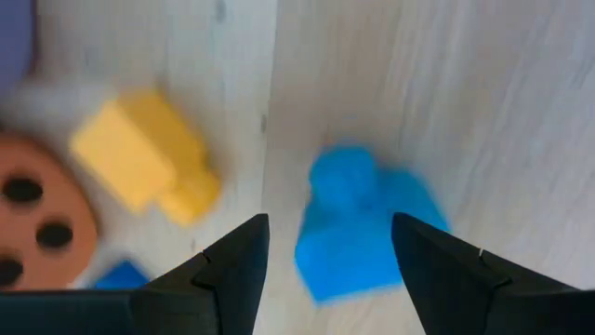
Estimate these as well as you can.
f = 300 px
**Question:** Which is closer to the hand's fingertips, the yellow plastic block at column 148, row 159 or the bright blue plastic block at column 358, row 223?
**Answer:** In the comparison of the yellow plastic block at column 148, row 159 and the bright blue plastic block at column 358, row 223, the gripper's nearest is the bright blue plastic block.

